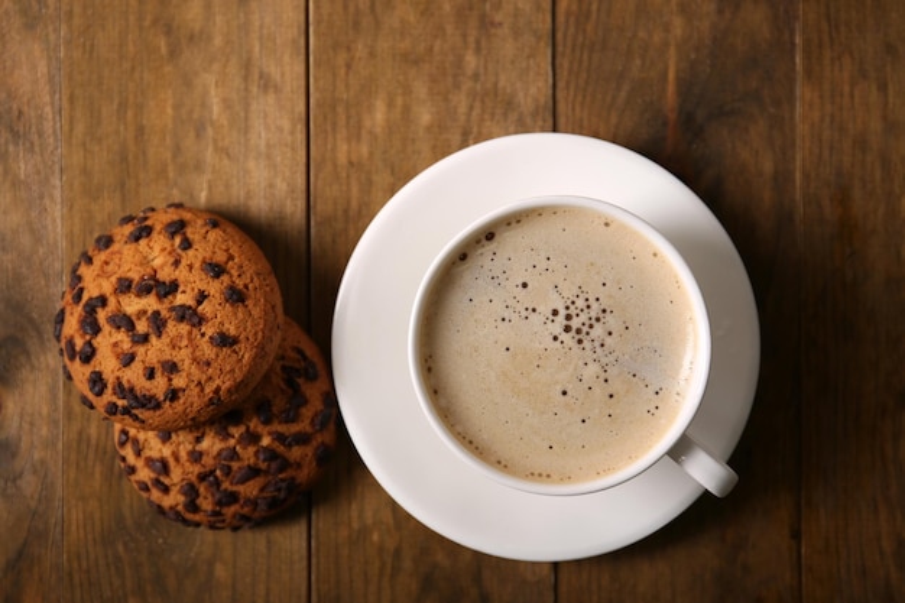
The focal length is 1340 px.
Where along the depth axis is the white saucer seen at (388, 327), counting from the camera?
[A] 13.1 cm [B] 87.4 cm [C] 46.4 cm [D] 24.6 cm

C

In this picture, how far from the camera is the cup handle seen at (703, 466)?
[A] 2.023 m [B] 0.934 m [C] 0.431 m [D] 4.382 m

C

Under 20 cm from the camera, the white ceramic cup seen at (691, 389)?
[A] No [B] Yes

A

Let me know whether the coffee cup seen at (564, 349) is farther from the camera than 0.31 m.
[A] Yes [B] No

A

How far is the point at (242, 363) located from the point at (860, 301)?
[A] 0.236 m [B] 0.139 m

A

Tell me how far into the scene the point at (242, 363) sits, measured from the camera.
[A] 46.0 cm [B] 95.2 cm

A

